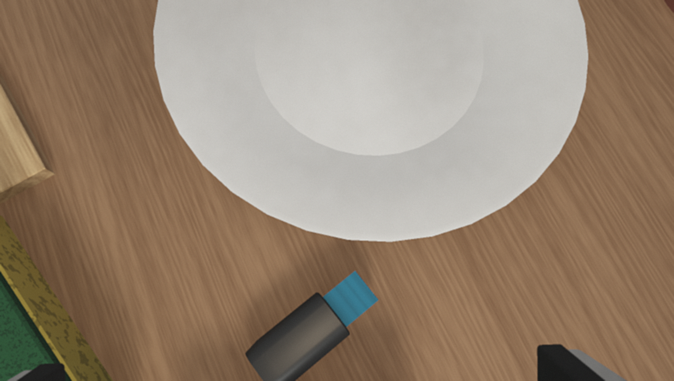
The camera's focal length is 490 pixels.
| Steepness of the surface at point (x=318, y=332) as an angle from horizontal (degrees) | 0° |
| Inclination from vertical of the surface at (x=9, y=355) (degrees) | 90° |
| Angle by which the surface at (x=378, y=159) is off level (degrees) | 22° |
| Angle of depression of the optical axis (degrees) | 74° |
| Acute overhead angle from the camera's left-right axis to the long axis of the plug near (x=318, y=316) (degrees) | 39° |
